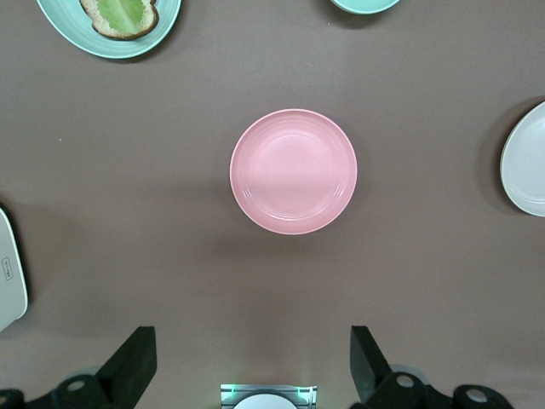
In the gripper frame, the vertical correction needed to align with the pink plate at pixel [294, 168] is 94 mm up.
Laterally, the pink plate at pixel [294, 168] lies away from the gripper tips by 40 mm to the right.
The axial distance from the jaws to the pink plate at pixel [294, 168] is 380 mm.
